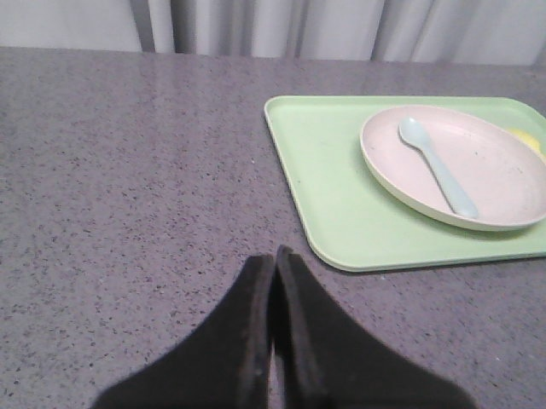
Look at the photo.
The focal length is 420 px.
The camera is 0.27 m above the work surface.
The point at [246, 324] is 0.19 m above the work surface.
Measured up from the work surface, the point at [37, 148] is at 0.00 m.
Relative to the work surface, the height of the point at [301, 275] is 0.18 m.
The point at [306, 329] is 0.20 m above the work surface.
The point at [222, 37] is 0.02 m above the work surface.
